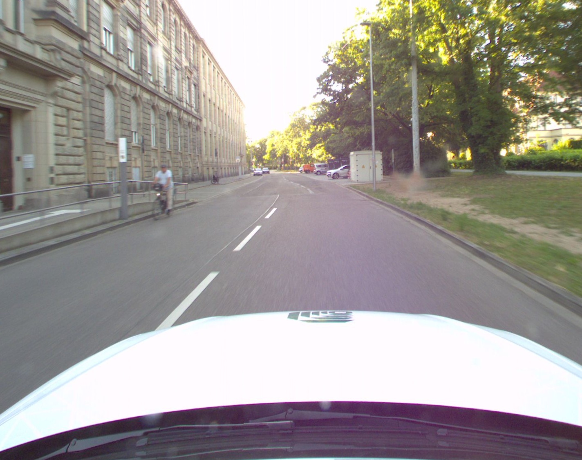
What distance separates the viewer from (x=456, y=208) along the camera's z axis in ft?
38.0

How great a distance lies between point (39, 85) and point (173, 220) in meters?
6.19

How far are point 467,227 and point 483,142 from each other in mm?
15041

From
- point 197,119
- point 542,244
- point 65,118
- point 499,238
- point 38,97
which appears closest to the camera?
point 542,244

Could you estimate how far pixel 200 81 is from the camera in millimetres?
42126

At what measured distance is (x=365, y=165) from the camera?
3084cm

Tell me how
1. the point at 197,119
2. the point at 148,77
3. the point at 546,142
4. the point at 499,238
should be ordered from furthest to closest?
the point at 546,142 > the point at 197,119 > the point at 148,77 > the point at 499,238

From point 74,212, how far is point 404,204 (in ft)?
33.2

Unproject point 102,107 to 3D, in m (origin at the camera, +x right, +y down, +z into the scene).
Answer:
(-9.36, -6.10, 19.66)

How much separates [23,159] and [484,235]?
13.6 meters

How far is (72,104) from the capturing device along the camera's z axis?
588 inches

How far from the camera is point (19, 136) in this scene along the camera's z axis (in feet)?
42.5

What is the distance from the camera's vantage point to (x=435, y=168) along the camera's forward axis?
3120 cm

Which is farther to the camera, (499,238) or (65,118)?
(65,118)

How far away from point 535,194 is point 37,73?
16.8 metres

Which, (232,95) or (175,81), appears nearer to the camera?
(175,81)

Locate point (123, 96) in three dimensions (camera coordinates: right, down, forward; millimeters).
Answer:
(-9448, -7532, 22148)

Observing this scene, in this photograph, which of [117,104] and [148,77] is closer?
[117,104]

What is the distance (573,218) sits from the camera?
8369 millimetres

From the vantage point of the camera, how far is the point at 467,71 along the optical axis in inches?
776

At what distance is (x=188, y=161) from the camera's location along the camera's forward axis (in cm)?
3734

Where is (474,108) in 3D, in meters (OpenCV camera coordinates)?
(9.77, -6.35, 19.75)

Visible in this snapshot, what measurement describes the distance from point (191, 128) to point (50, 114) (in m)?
26.4
